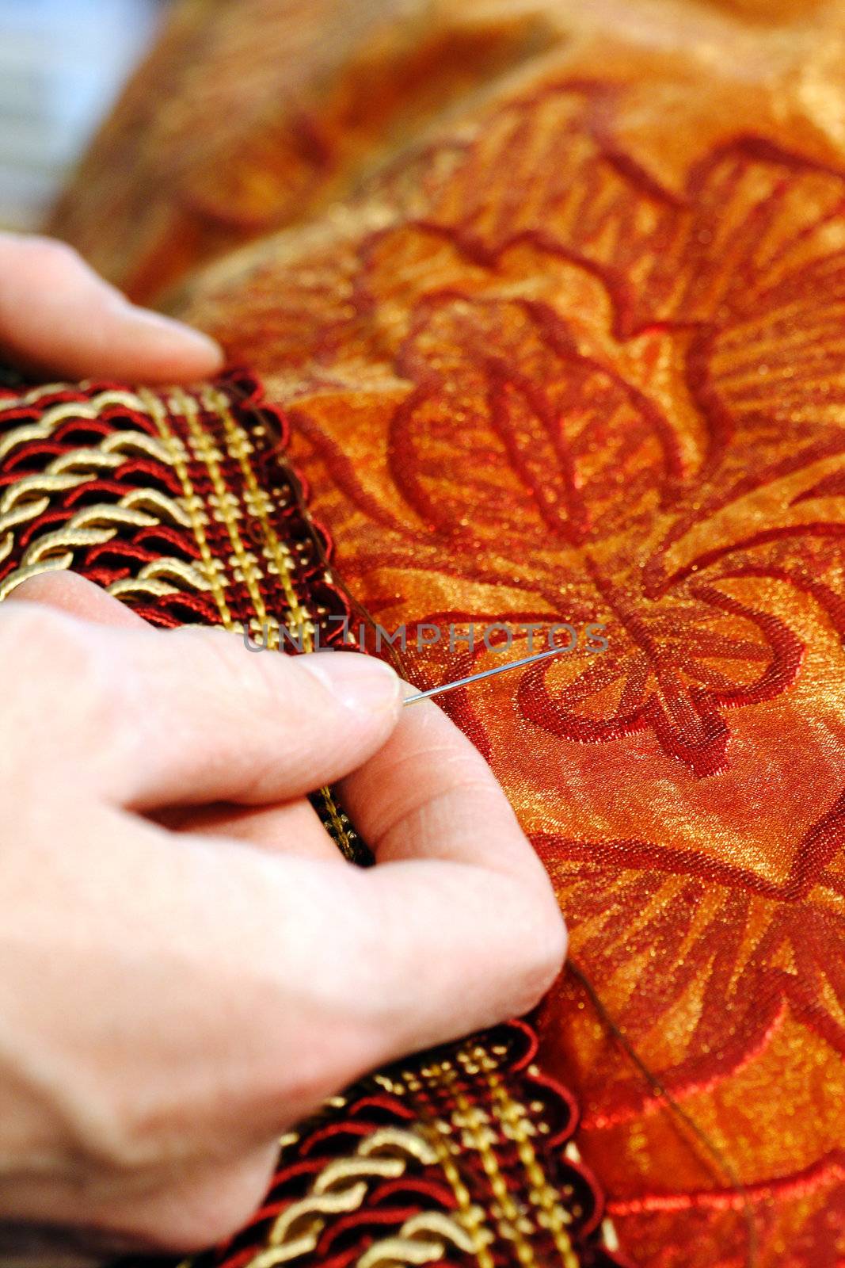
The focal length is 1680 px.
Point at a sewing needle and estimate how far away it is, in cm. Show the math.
Position in the image: (485, 675)
Endpoints: (401, 701), (570, 647)
Span in the image = √((570 − 401)² + (701 − 647)²) = 177 px
Real span ≈ 2.4 cm
Depth = focal length × real span ÷ span in the image = 1680 × 2.4 ÷ 177 = 22.8 cm
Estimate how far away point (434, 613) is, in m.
0.24
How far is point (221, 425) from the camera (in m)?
0.26
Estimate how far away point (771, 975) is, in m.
0.21
